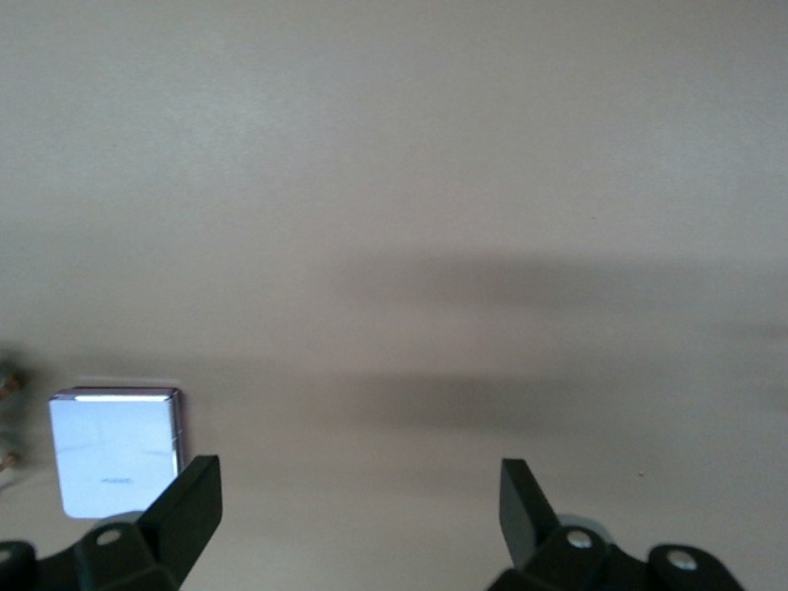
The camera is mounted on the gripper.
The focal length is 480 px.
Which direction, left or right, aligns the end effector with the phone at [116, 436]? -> Pretty sure it's left.
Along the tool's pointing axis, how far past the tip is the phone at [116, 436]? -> About 5.2 in along the axis.
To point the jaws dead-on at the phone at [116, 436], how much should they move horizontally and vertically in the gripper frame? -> The gripper should go 6.5 in left and 1.7 in down.
